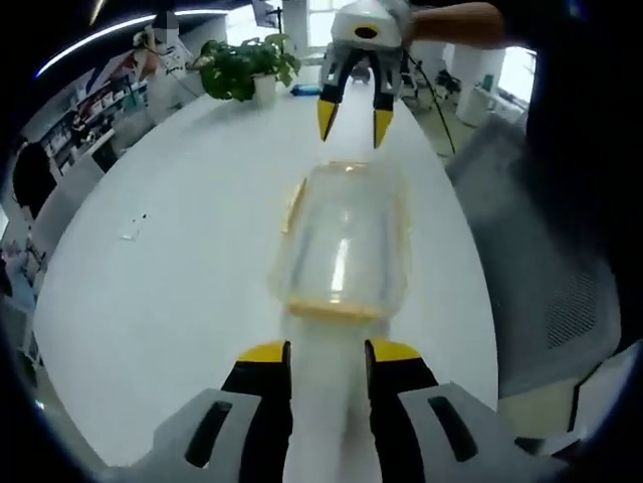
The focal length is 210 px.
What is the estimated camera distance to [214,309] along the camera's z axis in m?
0.21

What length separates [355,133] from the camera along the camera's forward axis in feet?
1.51

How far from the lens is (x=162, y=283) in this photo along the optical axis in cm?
22.6

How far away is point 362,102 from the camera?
0.64 m

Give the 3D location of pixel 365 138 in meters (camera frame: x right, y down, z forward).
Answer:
(0.087, -0.236, 0.446)

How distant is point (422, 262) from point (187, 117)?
1.05 m

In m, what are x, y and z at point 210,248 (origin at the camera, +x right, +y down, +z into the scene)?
(-0.162, 0.010, 0.263)

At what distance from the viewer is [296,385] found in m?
0.17

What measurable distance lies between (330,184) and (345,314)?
0.21 meters

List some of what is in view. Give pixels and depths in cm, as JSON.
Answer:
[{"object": "container", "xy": [345, 242], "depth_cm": 27.0}, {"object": "white table", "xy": [172, 272], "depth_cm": 23.8}, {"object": "potted plant", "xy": [244, 66], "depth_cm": 46.1}]

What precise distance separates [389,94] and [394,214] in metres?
0.17

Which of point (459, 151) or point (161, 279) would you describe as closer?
point (161, 279)

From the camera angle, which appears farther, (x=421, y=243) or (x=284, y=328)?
(x=421, y=243)

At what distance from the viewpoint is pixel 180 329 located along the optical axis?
0.632 feet

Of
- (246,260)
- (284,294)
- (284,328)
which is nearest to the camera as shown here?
(284,328)

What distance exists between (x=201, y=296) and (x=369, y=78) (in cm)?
120.7

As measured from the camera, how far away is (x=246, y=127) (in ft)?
1.66

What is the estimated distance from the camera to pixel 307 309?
21.6 cm
